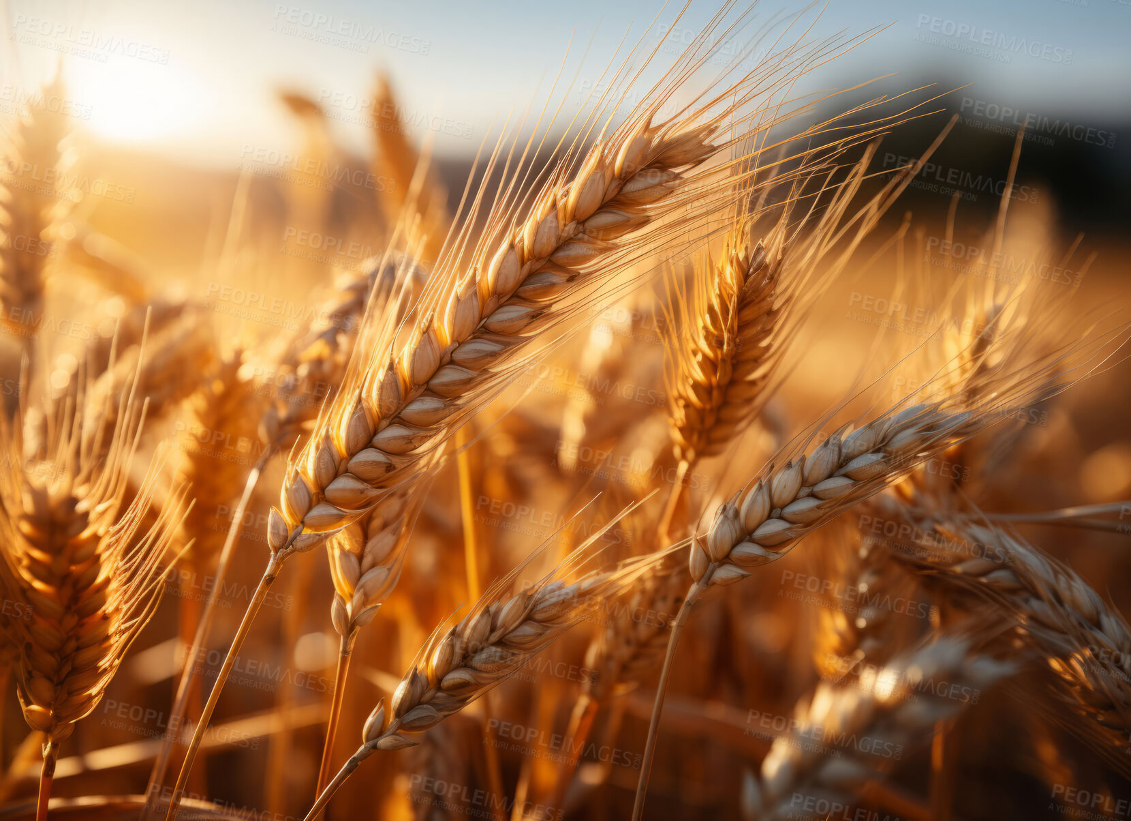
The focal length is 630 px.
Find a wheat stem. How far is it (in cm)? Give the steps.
Position in the image: (335, 708)
Edges: (317, 795), (349, 633)
Apparent size = sqrt((349 - 317)**2 + (795 - 633)**2) = 165 px
Actual size ~ 3.2 cm
Depth = focal length * actual size / apparent size = 630 * 3.2 / 165 = 12.2 cm
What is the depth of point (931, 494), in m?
0.155
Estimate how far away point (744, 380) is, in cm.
14.1
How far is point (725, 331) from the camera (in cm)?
13.7
